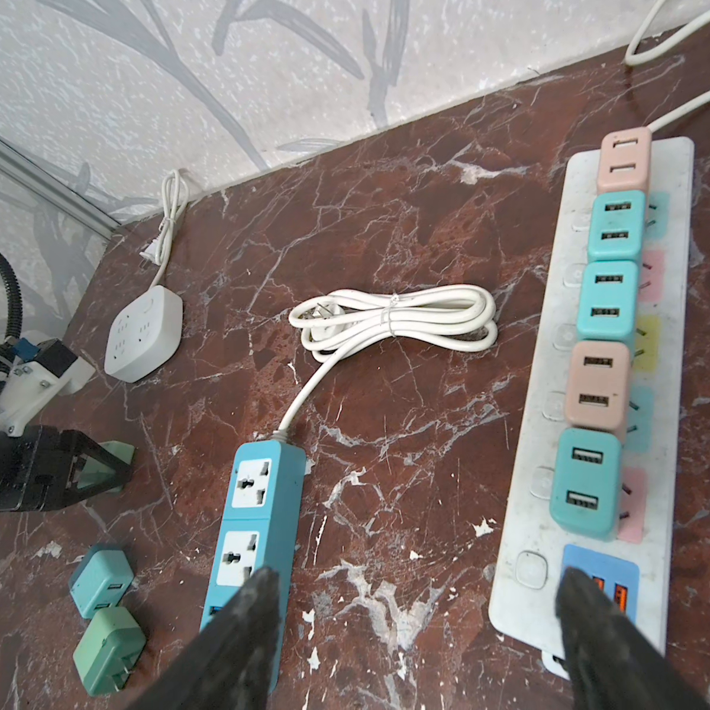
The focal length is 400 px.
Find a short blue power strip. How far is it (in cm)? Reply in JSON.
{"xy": [268, 474], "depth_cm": 31.0}
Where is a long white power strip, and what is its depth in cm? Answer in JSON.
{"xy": [532, 548], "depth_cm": 21.2}
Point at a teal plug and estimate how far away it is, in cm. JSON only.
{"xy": [587, 464], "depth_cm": 17.4}
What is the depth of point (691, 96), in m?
0.31
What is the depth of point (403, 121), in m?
0.50
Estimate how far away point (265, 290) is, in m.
0.45
